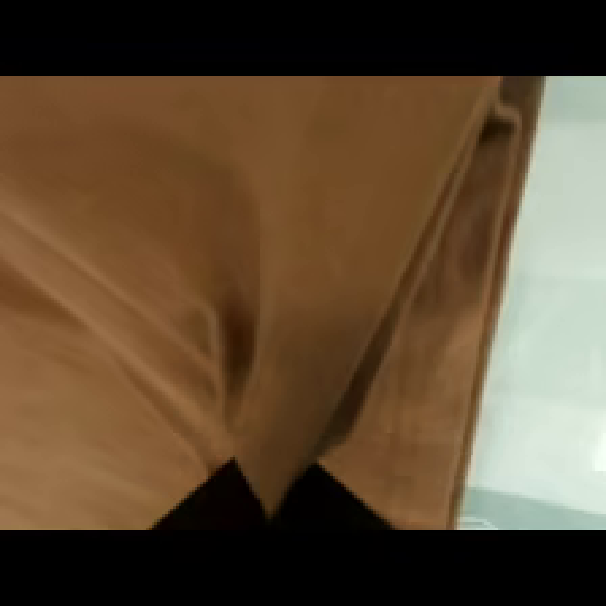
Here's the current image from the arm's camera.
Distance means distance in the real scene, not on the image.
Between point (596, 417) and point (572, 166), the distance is 7.9 cm.
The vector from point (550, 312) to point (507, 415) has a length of 3.6 cm.
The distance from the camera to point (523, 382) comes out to 19.0 cm.
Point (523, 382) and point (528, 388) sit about 0.3 cm from each other.
